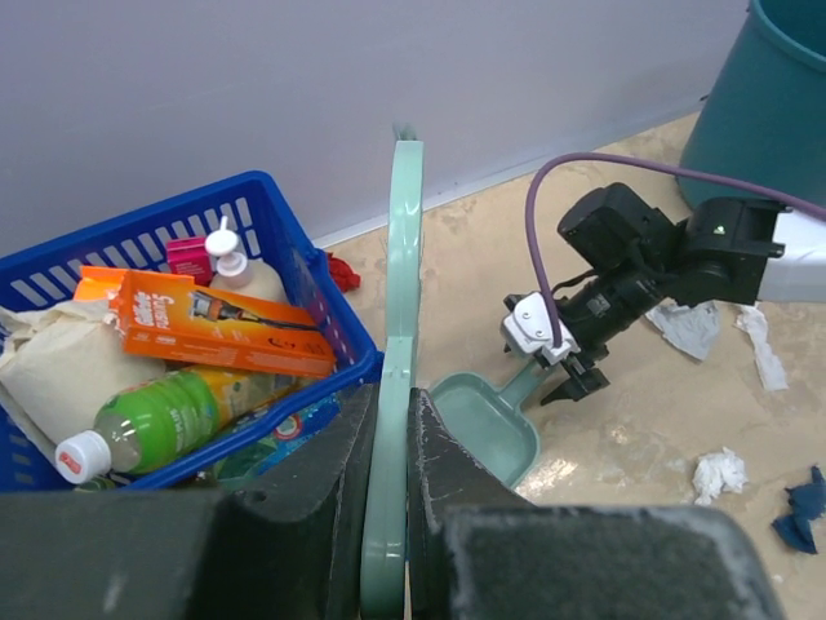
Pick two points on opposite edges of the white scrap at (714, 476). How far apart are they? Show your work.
Actual size ~ 5.7 cm
Endpoints: (693, 485), (744, 465)
Apparent size = sqrt((744 - 693)**2 + (485 - 465)**2) = 55 px
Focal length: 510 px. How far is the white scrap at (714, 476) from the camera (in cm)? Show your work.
Depth = focal length * actual size / apparent size = 510 * 5.7 / 55 = 52.9 cm
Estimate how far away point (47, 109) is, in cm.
45.4
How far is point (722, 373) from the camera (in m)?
0.614
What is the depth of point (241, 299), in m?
0.487
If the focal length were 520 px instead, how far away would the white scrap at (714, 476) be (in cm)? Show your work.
Depth = focal length * actual size / apparent size = 520 * 5.7 / 55 = 53.9 cm
